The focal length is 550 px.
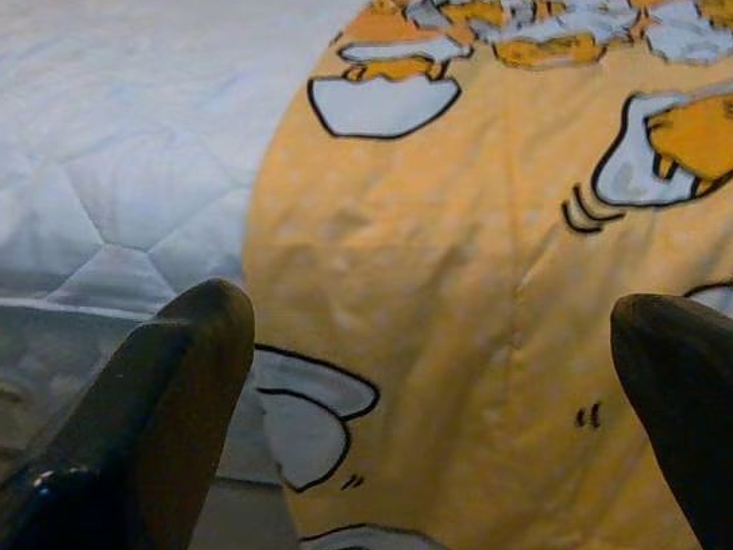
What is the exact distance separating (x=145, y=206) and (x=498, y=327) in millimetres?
284

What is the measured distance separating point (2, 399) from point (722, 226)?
1.943 feet

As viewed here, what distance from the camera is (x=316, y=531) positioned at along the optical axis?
0.498 m

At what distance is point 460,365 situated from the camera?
368 mm

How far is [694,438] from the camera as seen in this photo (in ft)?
0.255

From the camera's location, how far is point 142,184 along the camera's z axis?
0.444m

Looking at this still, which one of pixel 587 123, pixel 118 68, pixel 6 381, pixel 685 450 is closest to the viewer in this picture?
pixel 685 450

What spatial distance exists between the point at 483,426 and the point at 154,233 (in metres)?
0.283

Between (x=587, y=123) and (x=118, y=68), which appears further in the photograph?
(x=118, y=68)

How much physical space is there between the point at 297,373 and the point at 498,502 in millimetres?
179

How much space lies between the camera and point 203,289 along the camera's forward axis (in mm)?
93

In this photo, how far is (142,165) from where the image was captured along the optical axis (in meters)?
0.459

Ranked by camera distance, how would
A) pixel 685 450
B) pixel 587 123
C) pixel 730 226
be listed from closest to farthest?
pixel 685 450 → pixel 730 226 → pixel 587 123

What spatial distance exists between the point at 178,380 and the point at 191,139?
0.453 metres

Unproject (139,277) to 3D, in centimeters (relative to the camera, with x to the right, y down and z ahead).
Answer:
(-16.9, 0.2, 41.7)

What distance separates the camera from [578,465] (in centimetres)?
37.7

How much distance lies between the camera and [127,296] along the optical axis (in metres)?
0.419

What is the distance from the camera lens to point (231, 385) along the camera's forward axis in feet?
0.305

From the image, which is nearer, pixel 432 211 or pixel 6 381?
pixel 432 211

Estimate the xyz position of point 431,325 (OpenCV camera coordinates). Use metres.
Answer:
(0.044, 0.033, 0.362)

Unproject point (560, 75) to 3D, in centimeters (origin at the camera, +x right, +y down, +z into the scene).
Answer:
(17.3, -17.7, 47.2)

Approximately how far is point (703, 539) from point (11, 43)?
89.7cm

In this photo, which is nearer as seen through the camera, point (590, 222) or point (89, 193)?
point (590, 222)
